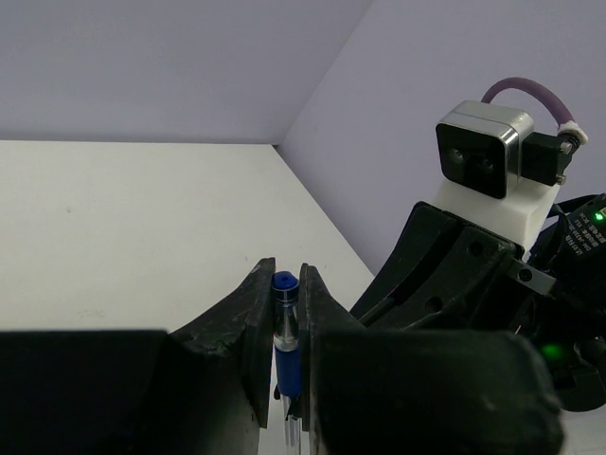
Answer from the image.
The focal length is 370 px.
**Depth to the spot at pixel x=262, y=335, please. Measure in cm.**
10 cm.

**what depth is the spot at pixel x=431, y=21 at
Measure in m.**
0.71 m.

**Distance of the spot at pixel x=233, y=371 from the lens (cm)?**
6 cm.

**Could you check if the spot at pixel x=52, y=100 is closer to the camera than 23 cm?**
Nope.

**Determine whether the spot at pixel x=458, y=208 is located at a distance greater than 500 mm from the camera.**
Nope.

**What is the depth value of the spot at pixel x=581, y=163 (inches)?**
23 in.

